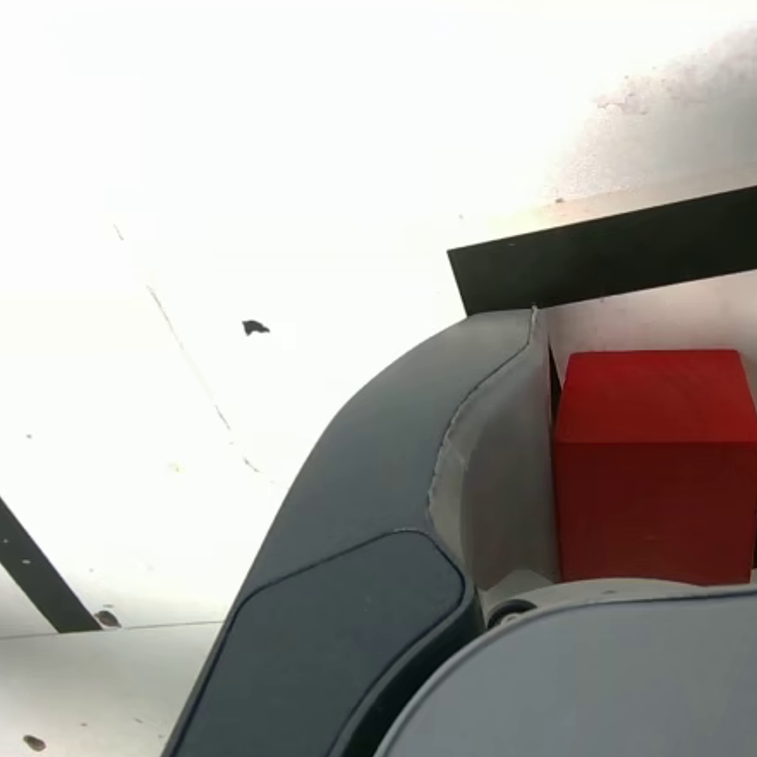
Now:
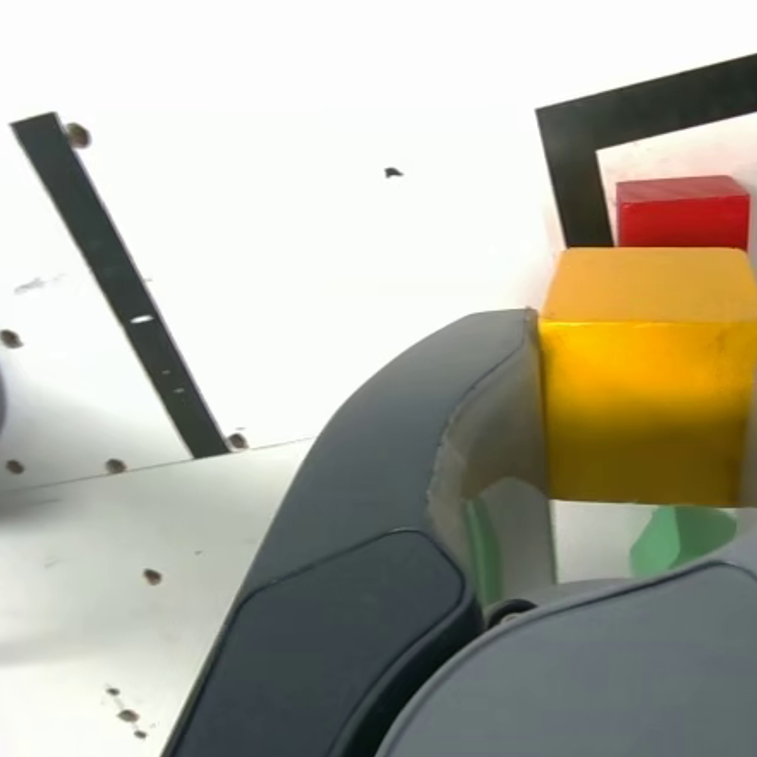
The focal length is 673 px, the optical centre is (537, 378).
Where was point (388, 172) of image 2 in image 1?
[250, 327]
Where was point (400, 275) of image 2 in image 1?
[282, 452]
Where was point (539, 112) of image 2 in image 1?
[454, 254]
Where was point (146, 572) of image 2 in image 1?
[27, 738]
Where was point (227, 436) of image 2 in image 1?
[94, 613]
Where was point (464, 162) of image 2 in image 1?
[352, 317]
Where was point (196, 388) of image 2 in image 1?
[47, 561]
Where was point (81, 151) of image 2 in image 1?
out of view
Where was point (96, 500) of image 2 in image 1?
out of view
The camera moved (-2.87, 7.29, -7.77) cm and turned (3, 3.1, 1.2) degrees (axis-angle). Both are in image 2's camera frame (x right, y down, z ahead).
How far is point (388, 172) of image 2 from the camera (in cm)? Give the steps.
Match in image 1: (250, 327)
Lens distortion: small
With the camera's turn undone = (250, 327) rotated by (-3, -3.1, -1.2) degrees = (206, 368)
Parallax in y = 368 - 172 = 196 px
Pixels from centre = 368 - 378 = -10 px
Depth = (focal length * move down - pixels from centre * move ahead) / parallax = (673 * 7.29 - (-10) * (-7.77)) / 196 = (4906.17 - 77.7) / 196 = 4828.47 / 196 = 24.6 cm
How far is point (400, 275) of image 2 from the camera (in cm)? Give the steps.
Match in image 1: (282, 452)
Lens distortion: small
With the camera's turn undone = (282, 452) rotated by (-3, -3.1, -1.2) degrees = (239, 496)
Parallax in y = 496 - 275 = 221 px
Pixels from centre = 496 - 378 = 118 px
Depth = (focal length * move down - pixels from centre * move ahead) / parallax = (673 * 7.29 - 118 * (-7.77)) / 221 = (4906.17 - (-916.86)) / 221 = 5823.03 / 221 = 26.3 cm
